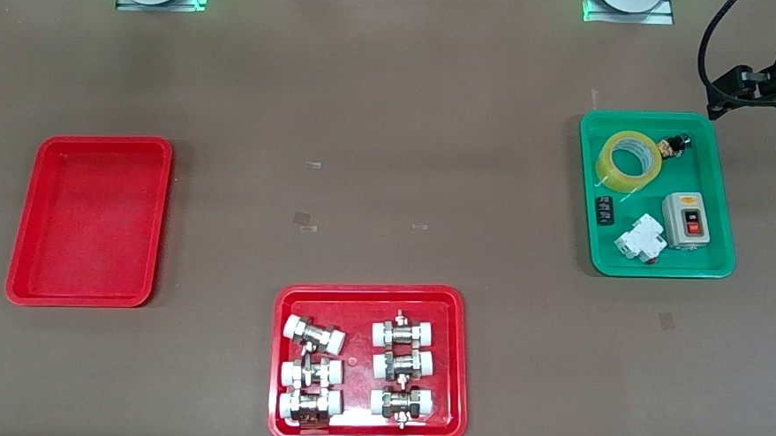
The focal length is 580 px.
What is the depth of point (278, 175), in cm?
114.3
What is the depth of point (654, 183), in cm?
112.5
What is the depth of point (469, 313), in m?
1.05
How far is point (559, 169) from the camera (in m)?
1.14
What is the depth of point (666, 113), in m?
1.15
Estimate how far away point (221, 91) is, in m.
1.20
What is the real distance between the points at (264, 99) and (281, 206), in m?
0.24
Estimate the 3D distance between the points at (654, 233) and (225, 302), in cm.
80.0
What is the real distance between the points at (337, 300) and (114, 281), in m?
0.42
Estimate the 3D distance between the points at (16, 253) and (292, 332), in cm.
54.5
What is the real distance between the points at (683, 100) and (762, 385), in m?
0.56
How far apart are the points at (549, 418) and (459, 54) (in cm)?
74.1
